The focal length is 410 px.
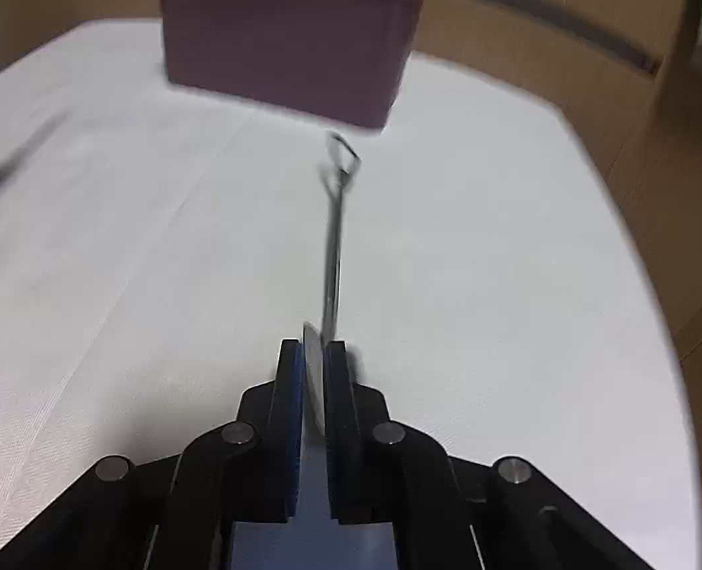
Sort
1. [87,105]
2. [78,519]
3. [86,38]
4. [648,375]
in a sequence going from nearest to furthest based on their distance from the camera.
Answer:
[78,519], [648,375], [87,105], [86,38]

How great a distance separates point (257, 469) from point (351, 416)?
0.082 ft

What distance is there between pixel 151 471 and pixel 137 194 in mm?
167

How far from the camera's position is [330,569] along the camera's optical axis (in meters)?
0.108

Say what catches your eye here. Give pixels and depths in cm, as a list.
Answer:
- caddy [291,43]: 22.3 cm
- small metal shovel-shaped spoon [334,229]: 20.2 cm

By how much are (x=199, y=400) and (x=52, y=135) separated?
0.218 metres

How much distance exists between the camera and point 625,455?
149mm

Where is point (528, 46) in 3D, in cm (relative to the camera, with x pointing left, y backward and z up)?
(-19.7, -35.3, 24.8)

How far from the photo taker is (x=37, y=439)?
0.108m

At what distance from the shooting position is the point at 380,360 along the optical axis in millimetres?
161

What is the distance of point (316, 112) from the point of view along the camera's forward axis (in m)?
0.261

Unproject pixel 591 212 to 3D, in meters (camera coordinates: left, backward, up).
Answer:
(-0.182, -0.266, 0.050)

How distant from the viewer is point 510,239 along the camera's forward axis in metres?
0.225

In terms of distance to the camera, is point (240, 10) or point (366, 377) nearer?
point (366, 377)

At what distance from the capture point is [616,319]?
20.1 centimetres

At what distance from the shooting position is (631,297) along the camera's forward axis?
0.708ft

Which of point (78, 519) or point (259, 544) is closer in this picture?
point (78, 519)

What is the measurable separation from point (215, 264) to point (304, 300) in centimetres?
4.4
